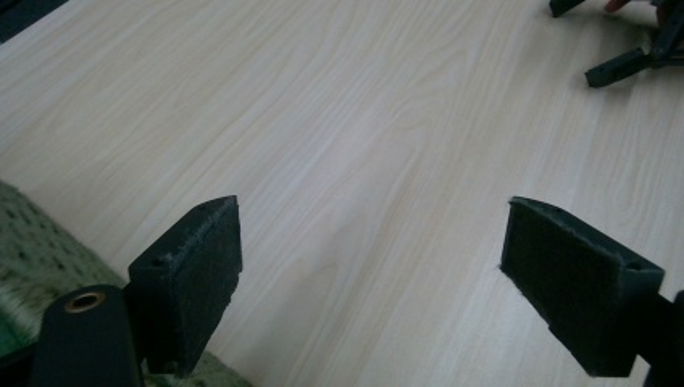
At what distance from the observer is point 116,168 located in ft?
0.869

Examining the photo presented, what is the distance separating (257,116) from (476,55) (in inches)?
8.39

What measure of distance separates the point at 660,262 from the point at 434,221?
16.1 cm

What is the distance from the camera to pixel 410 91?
308 millimetres

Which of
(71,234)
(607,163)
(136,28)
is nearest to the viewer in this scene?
(71,234)

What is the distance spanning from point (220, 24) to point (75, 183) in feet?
0.633

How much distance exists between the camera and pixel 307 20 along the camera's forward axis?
345mm

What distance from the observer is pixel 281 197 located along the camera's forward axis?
0.258m

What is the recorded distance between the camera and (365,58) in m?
0.324

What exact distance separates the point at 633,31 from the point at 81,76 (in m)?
0.528

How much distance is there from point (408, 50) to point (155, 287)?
0.322 meters

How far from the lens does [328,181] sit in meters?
0.266

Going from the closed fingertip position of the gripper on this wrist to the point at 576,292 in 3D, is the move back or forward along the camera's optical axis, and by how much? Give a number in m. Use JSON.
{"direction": "back", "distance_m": 0.042}

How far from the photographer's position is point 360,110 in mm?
296

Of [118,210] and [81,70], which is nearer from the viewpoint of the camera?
[118,210]

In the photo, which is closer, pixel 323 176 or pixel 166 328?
pixel 166 328

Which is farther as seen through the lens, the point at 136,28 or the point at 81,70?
the point at 136,28

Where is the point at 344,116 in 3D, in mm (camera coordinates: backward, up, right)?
(-293, 64, 2)

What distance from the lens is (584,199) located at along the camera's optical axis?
266mm

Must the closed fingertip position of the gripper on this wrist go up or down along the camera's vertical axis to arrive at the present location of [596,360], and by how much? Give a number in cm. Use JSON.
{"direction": "down", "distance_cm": 2.5}

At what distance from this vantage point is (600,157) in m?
0.284

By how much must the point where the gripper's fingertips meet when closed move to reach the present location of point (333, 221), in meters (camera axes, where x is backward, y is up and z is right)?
(-0.138, -0.013, -0.016)

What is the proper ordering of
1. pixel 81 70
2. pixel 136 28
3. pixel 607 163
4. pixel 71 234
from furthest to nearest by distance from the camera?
pixel 136 28
pixel 81 70
pixel 607 163
pixel 71 234

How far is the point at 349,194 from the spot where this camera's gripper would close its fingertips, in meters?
0.148

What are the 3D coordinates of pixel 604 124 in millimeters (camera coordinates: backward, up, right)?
(-299, 59, 225)

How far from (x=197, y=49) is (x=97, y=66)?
0.288 feet

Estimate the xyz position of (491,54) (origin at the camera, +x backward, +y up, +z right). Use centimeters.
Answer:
(-33.2, 13.3, 14.2)
